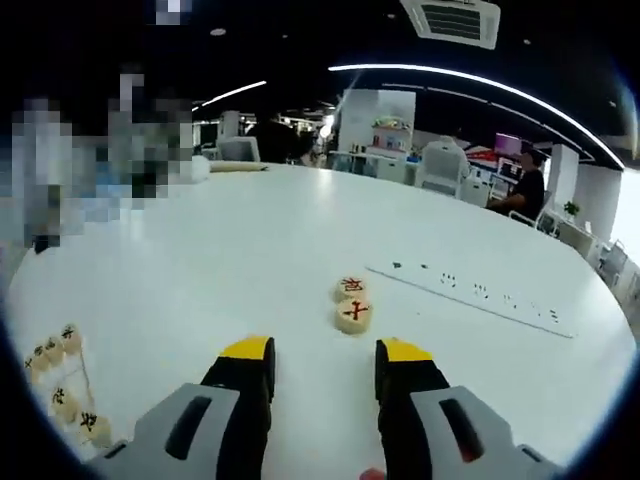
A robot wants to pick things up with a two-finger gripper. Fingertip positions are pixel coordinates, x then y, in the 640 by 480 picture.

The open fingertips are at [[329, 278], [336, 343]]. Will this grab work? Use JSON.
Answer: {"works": false, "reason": "slips"}

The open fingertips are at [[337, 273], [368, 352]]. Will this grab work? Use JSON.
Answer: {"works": true}

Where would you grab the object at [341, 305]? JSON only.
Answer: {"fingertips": [[320, 305], [381, 305]]}

